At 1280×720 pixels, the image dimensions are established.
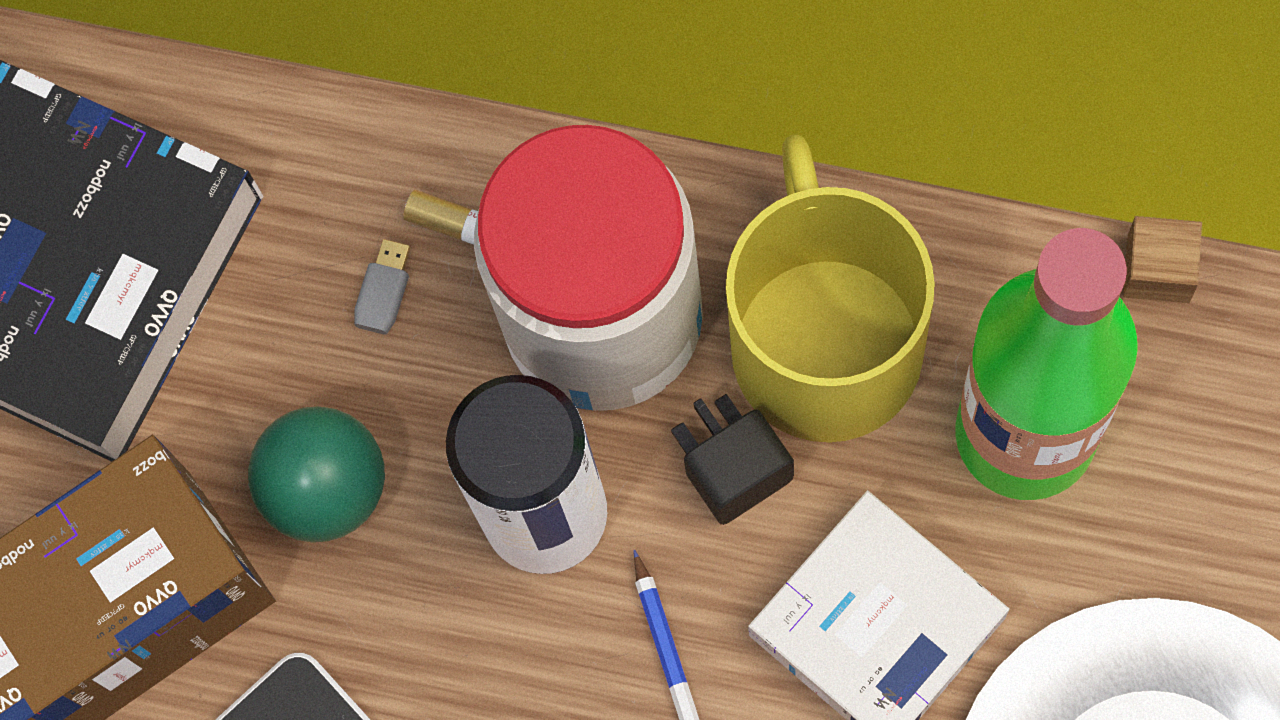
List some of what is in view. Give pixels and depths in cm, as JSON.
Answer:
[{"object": "block", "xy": [1162, 259], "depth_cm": 113.7}, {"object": "ball", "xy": [316, 474], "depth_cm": 110.4}]

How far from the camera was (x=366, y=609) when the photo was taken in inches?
45.06

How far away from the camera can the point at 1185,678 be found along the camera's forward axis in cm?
111.1

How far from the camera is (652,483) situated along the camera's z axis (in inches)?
45.36

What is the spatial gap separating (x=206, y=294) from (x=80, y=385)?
0.074 m

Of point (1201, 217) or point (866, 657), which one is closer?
point (866, 657)

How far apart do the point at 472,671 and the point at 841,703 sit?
0.157m

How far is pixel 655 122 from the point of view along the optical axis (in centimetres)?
196.7

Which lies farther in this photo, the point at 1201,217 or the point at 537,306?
the point at 1201,217

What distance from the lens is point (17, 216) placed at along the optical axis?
1.163 metres

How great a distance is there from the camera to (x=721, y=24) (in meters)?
1.984

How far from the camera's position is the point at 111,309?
1.149m

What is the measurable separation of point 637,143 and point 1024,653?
26.5 cm

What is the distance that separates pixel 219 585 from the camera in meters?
1.078

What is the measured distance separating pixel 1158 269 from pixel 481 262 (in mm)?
289

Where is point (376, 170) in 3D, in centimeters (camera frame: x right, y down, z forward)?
(-11.6, -8.4, 119.6)

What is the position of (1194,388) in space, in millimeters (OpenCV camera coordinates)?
(235, 12, 1150)

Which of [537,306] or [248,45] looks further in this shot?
[248,45]
